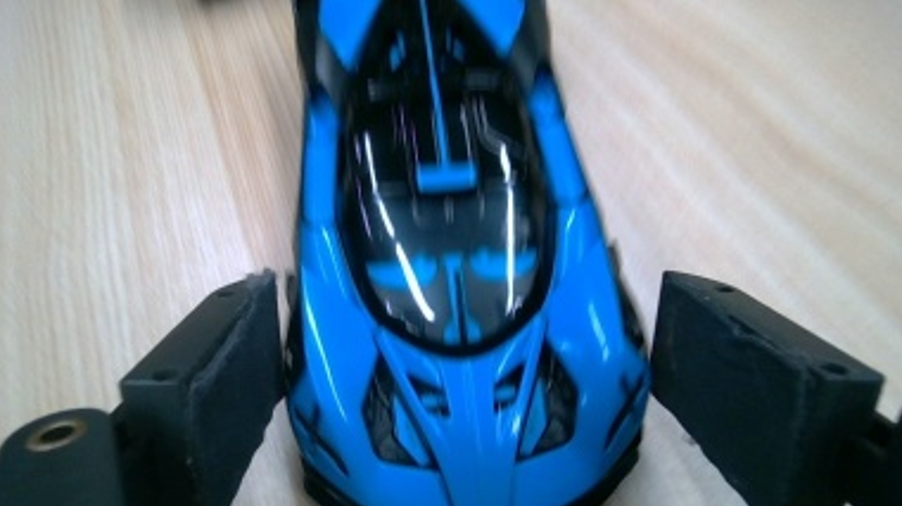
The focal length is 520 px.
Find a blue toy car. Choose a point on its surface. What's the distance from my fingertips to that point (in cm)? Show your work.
Where the fingertips would meet: at (462, 296), depth ~ 11.2 cm
Blue toy car: at (468, 371), depth ~ 8.0 cm
Forward = object depth - fingertip depth = 8.0 - 11.2 = -3.2 cm
Right of the fingertips ~ -0.2 cm
Down from the fingertips ~ 1.0 cm
Straight-line distance = sqrt(forward**2 + right**2 + down**2) = sqrt((-3.2)**2 + (-0.2)**2 + 1.0**2) = 3.4 cm
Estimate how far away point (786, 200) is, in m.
0.137
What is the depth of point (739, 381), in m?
0.069
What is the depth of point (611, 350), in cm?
8.1
